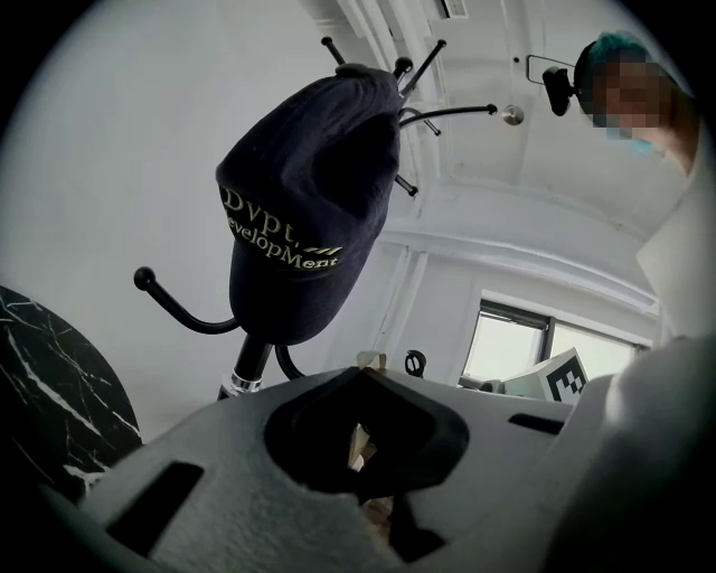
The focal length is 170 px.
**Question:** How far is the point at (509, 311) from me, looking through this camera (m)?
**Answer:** 1.406 meters.

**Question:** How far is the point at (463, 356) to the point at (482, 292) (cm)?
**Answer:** 63.4 centimeters.

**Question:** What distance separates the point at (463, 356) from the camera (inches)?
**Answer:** 50.2 inches.

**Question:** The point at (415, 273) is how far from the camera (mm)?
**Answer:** 1539 millimeters.

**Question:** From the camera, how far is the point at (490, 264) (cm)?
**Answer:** 132.7 centimeters.

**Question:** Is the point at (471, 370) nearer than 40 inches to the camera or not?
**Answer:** No.

